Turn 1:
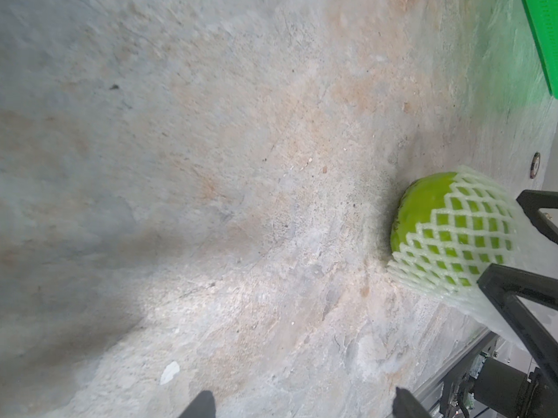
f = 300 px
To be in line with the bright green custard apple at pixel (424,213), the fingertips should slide 8 cm to the right.
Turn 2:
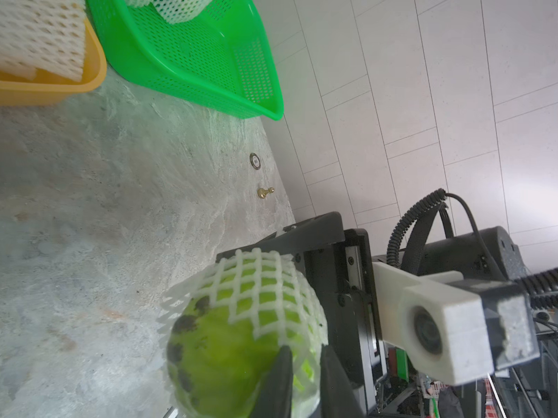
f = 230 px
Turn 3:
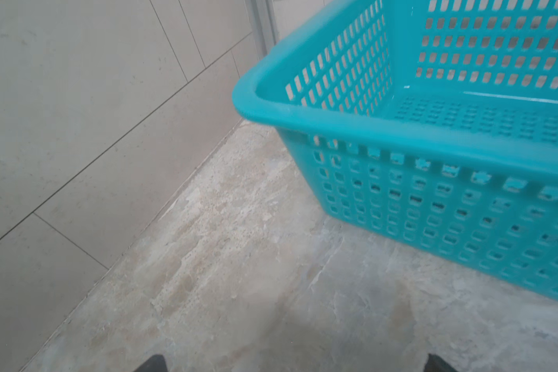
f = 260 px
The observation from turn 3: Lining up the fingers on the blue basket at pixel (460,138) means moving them 6 cm to the right and 7 cm up.
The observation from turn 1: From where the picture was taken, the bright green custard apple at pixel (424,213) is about 19 cm away.
